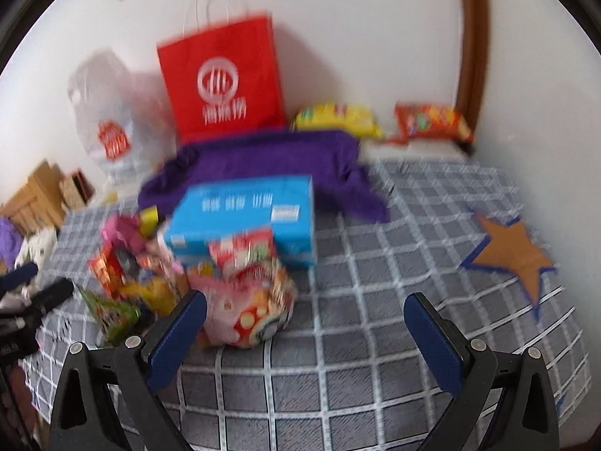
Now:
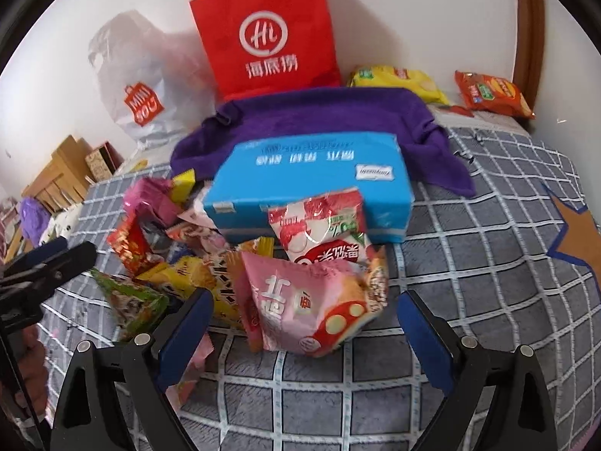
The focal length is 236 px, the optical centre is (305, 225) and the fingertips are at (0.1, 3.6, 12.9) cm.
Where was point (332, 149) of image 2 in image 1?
[257, 195]
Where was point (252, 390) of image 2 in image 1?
[201, 376]
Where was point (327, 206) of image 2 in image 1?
[248, 241]
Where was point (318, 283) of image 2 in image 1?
[239, 295]
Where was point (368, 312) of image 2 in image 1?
[269, 314]
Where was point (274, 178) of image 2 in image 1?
[213, 220]
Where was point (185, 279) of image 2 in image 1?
[152, 294]
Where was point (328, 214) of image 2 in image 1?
[248, 247]
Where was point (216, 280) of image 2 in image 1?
[173, 294]
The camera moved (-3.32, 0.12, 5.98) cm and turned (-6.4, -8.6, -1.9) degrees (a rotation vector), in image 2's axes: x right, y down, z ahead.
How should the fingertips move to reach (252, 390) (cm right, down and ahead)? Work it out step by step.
In image 1: (201, 376)
Lens distortion: too large to triangulate
Depth ~ 12.1 cm
Right of the camera ~ -3.3 cm
Down from the camera ~ 10.5 cm
From the fingertips = (right, down, depth) - fingertips = (-3.3, 10.5, 12.1) - (0.1, 3.6, 12.9) = (-3.4, 6.9, -0.8) cm
Between the fingers? no
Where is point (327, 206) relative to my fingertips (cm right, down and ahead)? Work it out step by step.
In image 1: (248, 241)
Lens distortion: small
With the camera's turn undone = (248, 241) rotated by (6.4, 8.6, 1.9) degrees = (284, 213)
Shift in x = 284 - 327 = -43 px
Pixels from centre = 284 - 305 = -21 px
Depth = (focal length * move right - pixels from centre * move ahead) / shift = (236 * (-3.32) - (-21) * 5.98) / (-43) = (-783.52 - (-125.58)) / (-43) = -657.94 / (-43) = 15.3 cm
Right of the camera = (x - centre x) * depth / focal length = (327 - 305) * 15.3 / 236 = 1.4 cm
Down from the camera = (y - centre y) * depth / focal length = (206 - 225) * 15.3 / 236 = -1.2 cm
From the fingertips = (right, down, depth) - fingertips = (1.4, -1.2, 15.3) - (0.1, 3.6, 12.9) = (1.3, -4.8, 2.4) cm
Between the fingers? no
